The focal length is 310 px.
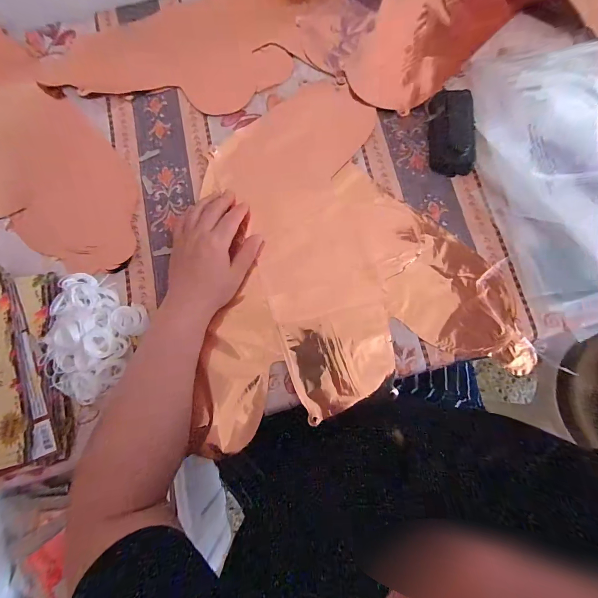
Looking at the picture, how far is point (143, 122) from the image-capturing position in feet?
1.341

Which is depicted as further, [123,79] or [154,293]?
[123,79]

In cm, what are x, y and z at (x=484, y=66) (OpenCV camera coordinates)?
(23.2, -29.1, 38.9)

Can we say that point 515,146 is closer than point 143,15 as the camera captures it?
Yes

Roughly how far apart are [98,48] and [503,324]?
0.632m

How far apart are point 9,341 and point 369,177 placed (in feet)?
1.430

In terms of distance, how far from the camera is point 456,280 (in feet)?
1.159

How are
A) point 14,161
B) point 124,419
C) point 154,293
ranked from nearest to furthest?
point 124,419 < point 154,293 < point 14,161

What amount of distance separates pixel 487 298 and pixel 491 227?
0.087 meters

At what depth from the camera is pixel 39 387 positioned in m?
0.316

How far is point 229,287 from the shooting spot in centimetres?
34.5

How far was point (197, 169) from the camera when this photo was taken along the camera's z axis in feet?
1.283

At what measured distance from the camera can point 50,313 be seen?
1.091 feet

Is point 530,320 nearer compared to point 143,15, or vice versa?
point 530,320

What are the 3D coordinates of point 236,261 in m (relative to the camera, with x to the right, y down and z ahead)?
(-0.070, -0.042, 0.350)

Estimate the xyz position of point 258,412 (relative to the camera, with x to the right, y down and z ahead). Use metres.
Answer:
(-0.043, 0.122, 0.334)

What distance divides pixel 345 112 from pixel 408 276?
0.746 feet

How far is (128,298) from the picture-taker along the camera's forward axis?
0.360m

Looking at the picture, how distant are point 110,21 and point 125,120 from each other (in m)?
0.166

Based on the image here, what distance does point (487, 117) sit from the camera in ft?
1.299

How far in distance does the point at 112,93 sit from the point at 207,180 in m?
0.187

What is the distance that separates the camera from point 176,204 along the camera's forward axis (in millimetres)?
384

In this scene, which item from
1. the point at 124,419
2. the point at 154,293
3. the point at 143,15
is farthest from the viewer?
the point at 143,15
